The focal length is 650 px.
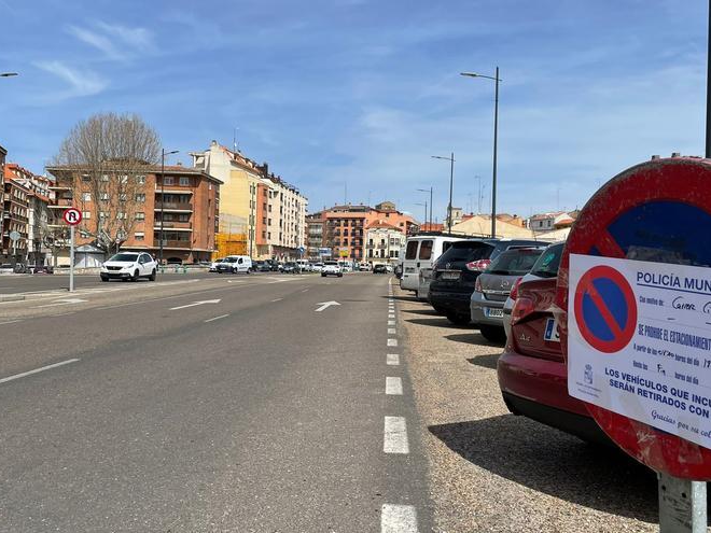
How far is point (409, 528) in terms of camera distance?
3.18 meters

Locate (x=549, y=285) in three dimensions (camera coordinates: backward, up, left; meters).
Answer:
(-4.40, -0.13, -1.30)

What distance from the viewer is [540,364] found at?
164 inches

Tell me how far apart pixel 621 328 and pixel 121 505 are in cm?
266

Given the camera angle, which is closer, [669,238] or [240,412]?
[669,238]

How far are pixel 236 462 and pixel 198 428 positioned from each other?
962mm

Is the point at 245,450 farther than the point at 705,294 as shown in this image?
Yes

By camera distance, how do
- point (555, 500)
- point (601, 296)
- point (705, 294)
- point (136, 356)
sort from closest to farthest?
point (705, 294) → point (601, 296) → point (555, 500) → point (136, 356)

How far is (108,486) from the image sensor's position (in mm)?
3660

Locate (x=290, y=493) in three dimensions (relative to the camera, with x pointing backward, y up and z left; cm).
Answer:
(-361, -126, 36)

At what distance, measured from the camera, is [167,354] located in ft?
29.1

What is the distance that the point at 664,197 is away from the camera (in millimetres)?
1963

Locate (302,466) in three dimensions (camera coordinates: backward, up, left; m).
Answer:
(-4.11, -1.27, 0.34)

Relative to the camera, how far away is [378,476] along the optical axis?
13.0 ft

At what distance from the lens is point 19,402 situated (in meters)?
5.77

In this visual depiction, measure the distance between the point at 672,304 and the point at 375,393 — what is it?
483 centimetres

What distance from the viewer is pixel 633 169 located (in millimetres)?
2091

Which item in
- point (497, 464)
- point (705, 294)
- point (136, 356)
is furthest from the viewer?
point (136, 356)

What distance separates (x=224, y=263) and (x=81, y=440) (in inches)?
2464

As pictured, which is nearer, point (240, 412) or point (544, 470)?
point (544, 470)

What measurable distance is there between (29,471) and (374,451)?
2177 mm

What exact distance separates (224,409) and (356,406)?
1.17 m

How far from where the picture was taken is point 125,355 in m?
8.68
